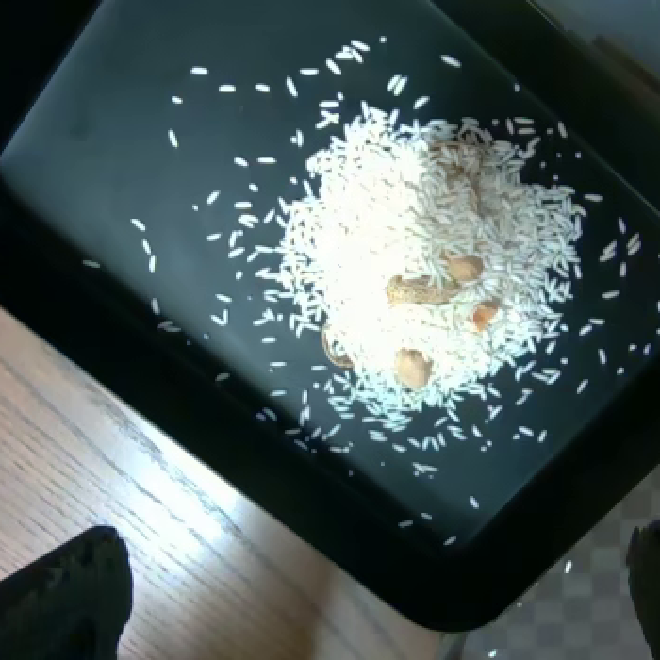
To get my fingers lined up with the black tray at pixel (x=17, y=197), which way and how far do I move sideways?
141 millimetres to the left.

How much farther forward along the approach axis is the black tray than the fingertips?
170 millimetres.

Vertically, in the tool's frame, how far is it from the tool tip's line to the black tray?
17 millimetres up.

